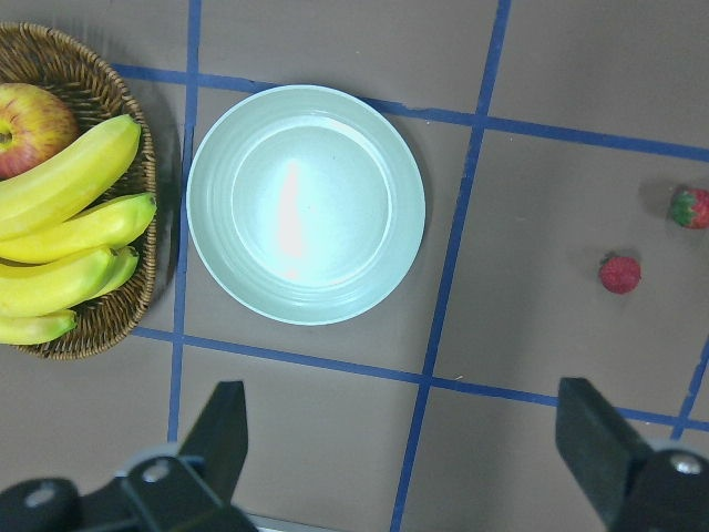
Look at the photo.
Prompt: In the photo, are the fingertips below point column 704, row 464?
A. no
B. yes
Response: A. no

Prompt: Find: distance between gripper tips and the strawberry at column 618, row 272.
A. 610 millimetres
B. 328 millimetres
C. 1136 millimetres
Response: B. 328 millimetres

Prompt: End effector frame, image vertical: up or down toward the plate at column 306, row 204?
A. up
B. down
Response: A. up

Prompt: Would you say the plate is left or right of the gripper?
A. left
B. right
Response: A. left

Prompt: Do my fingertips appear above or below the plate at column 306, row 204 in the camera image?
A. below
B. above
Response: A. below

